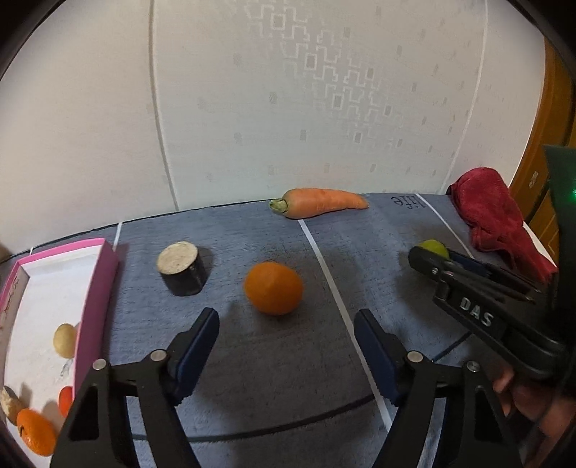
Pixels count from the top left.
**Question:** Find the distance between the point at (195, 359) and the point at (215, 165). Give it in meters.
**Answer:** About 0.175 metres.

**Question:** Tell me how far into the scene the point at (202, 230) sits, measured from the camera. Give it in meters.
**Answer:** About 0.201 metres.

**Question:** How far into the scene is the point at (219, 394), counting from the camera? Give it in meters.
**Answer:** About 0.108 metres.

